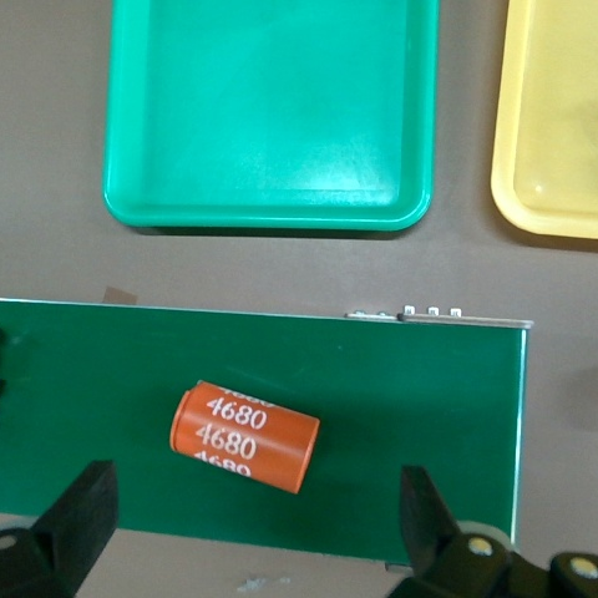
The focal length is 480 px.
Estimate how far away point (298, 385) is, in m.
0.308
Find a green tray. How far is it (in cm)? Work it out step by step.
Pixel: (262, 112)
Opposite edges: (108, 110), (433, 115)
Size in pixels = sqrt((433 - 108)^2 + (115 - 110)^2) = 325 px
True size ≈ 25.1 cm
Depth = focal length * true size / size in pixels = 480 * 25.1 / 325 = 37.1 cm
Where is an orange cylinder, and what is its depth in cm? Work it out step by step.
Pixel: (257, 439)
Opposite edges: (175, 412), (309, 457)
Size in pixels = sqrt((309 - 175)^2 + (457 - 412)^2) = 141 px
True size ≈ 6.9 cm
Depth = focal length * true size / size in pixels = 480 * 6.9 / 141 = 23.5 cm
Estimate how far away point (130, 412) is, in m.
0.323
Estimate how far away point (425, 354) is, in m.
0.298
